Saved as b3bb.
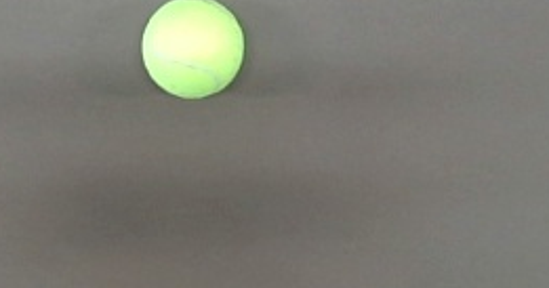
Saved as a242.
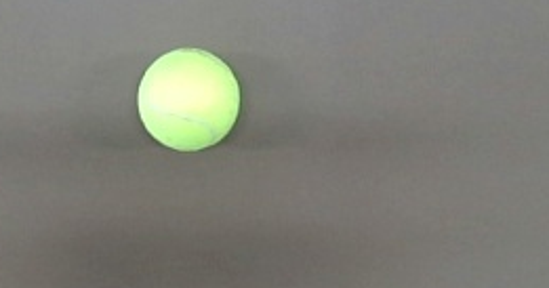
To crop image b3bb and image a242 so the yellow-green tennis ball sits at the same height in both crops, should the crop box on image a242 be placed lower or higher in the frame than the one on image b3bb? Lower.
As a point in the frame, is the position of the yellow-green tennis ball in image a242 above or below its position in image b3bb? Below.
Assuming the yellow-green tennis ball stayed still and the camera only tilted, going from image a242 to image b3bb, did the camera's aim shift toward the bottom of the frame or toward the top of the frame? Toward the bottom of the frame.
